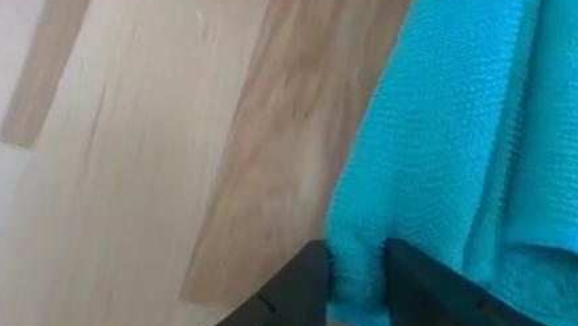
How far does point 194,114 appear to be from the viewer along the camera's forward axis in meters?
0.113

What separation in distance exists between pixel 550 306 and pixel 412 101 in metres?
0.061

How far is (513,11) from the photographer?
10.9cm

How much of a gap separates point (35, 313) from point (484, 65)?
0.404 feet

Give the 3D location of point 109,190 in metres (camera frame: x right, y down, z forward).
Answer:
(-0.044, 0.007, 0.107)

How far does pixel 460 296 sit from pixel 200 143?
72 mm

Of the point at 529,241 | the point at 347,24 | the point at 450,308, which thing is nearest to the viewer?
the point at 450,308

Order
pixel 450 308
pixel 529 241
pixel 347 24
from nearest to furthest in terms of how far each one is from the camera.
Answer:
pixel 450 308, pixel 529 241, pixel 347 24

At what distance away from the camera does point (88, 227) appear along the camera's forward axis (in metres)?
0.105

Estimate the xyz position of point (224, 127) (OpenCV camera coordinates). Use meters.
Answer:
(-0.017, -0.009, 0.114)

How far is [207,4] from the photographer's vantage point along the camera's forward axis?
0.391 ft

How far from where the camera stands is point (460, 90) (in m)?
0.106

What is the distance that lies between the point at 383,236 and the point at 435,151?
2.4 cm

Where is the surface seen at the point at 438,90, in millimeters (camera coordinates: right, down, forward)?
(38, -18, 107)

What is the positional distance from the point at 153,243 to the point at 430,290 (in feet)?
0.219

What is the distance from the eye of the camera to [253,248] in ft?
0.360

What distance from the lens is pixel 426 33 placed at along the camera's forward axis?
4.40 inches

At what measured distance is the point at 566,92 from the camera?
0.106 m

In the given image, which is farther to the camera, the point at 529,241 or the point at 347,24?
the point at 347,24

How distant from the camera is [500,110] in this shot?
0.106 metres

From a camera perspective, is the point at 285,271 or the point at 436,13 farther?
the point at 436,13

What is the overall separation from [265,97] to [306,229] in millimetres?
37

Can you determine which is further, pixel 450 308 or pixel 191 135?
pixel 191 135
